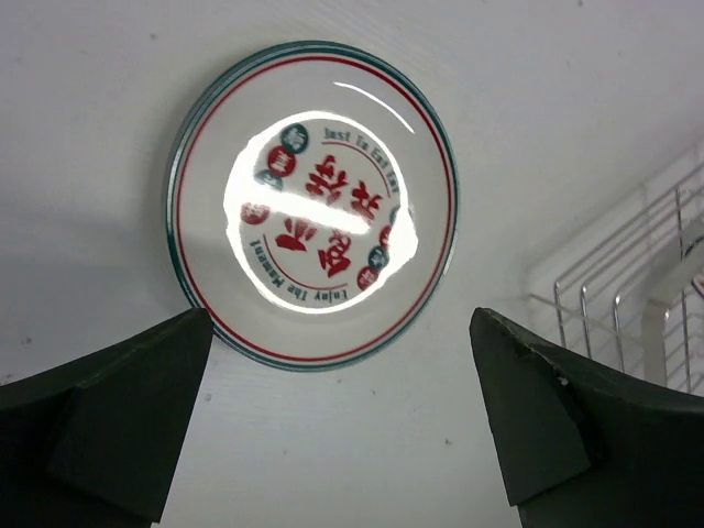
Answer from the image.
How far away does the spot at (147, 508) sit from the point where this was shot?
10.5 centimetres

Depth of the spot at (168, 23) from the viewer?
20.1 centimetres

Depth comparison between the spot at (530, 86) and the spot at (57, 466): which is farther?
the spot at (530, 86)

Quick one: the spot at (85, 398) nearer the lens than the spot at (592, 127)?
yes

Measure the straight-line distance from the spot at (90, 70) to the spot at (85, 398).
17.0 centimetres

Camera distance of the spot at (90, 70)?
18.9 centimetres

